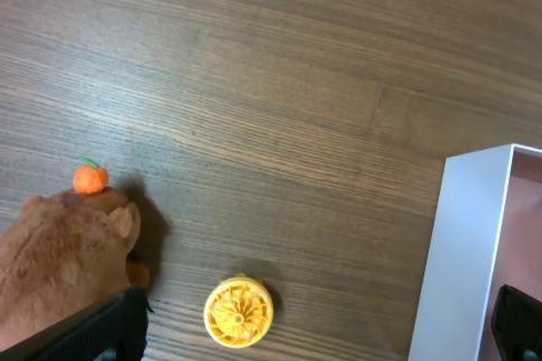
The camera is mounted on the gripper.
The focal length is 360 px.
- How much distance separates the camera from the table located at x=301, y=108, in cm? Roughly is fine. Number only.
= 31
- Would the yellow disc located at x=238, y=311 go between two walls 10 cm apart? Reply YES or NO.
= YES.
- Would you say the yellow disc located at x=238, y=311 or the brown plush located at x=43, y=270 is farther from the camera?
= yellow disc
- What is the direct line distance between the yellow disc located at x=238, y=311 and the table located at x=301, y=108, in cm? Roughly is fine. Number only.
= 17
